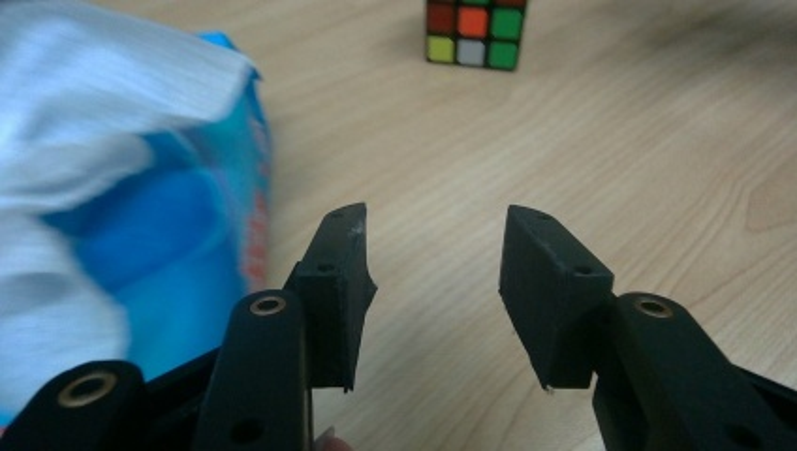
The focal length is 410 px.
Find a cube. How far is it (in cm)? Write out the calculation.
Position in the image: (474, 27)
Endpoints: (427, 35), (521, 35)
Size in the image = 521 - 427 = 94 px
Actual size ~ 5.3 cm
Distance = focal length * actual size / size in the image = 410 * 5.3 / 94 = 23.1 cm
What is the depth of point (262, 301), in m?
0.07
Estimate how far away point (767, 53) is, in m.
0.24
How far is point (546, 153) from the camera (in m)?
0.20
